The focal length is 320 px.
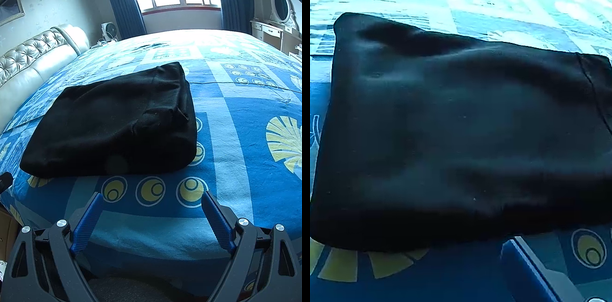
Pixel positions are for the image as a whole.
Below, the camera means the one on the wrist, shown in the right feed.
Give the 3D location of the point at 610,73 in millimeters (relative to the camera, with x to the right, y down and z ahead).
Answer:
(177, -86, 327)

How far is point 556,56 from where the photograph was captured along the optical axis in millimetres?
323

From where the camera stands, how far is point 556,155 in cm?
23.3

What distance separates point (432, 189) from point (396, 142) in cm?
4.1

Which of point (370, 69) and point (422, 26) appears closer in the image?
point (370, 69)

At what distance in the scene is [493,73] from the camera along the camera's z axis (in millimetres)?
282

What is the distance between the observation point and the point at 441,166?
0.653 ft

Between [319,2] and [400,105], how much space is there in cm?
36.2

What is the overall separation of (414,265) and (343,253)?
4.5 centimetres

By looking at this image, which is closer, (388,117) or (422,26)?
(388,117)

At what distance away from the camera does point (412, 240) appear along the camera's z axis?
0.179 m

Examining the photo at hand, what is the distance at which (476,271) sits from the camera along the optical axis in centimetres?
19.5

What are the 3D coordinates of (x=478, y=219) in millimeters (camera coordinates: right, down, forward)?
(11, 40, 183)

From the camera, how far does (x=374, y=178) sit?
179mm

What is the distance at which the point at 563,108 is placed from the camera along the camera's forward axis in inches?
10.92

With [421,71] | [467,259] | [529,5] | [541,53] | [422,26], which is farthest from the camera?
[529,5]

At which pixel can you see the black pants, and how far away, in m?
[472,140], 0.221 m

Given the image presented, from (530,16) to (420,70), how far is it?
39.7 cm
